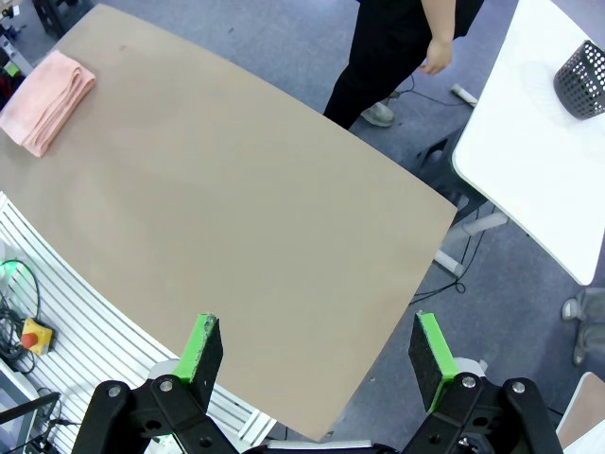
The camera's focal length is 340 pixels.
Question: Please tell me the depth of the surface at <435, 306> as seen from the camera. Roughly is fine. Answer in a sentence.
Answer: The camera sees the surface at <435, 306> at a depth of 1.6 meters.

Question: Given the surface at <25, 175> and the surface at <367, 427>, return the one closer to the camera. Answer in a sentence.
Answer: Of the two, the surface at <25, 175> and the surface at <367, 427>, the one nearest the camera is the surface at <25, 175>.

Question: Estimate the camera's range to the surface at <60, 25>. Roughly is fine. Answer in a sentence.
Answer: As far as I can tell, the surface at <60, 25> is 1.6 meters from the camera.

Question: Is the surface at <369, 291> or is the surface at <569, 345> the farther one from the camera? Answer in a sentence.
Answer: Of the surface at <369, 291> and the surface at <569, 345>, the one with the larger depth is the surface at <569, 345>.

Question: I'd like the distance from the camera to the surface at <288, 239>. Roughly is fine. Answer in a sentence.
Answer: The distance between the camera and the surface at <288, 239> comes out to 0.7 meters.

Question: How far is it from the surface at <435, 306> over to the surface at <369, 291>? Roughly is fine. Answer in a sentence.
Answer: Between the surface at <435, 306> and the surface at <369, 291>, the distance is 1.1 meters.

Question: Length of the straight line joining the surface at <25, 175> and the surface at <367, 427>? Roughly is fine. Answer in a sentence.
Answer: In the real scene, the surface at <25, 175> and the surface at <367, 427> are separated by 1.7 meters, point to point.

